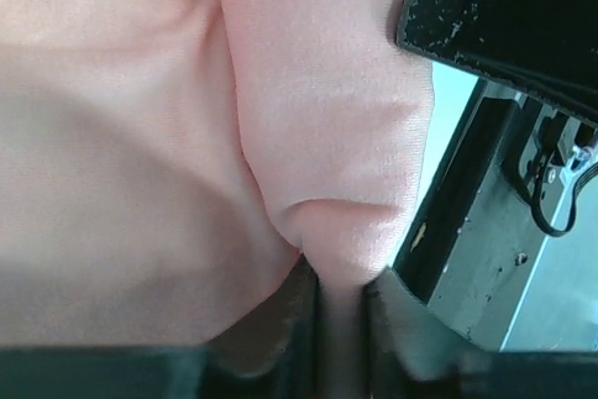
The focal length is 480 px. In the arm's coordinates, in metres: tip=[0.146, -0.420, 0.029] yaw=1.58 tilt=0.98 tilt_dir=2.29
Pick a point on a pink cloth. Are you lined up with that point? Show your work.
Pink cloth: pixel (188, 104)
Spot straight below the gripper: (303, 249)
Gap right in the picture ≈ -0.041 m
Gap up in the picture ≈ 0.051 m
Picture right, in the arm's axes = (cos(yaw), sin(yaw)) = (cos(1.58), sin(1.58)) = (-0.009, 1.000)
Picture up, in the arm's axes = (-sin(yaw), cos(yaw)) = (-1.000, -0.009)
Move = gap right × picture right + gap up × picture up = -0.041 × (-0.009, 1.000) + 0.051 × (-1.000, -0.009) = (-0.051, -0.041) m
Goal = tip + move = (0.146, -0.420) + (-0.051, -0.041) = (0.095, -0.461) m
Length of the move = √((-0.051)² + (-0.041)²) = 0.065 m
Lined up (within 0.02 m)? 0.065 ≥ 0.02, so no
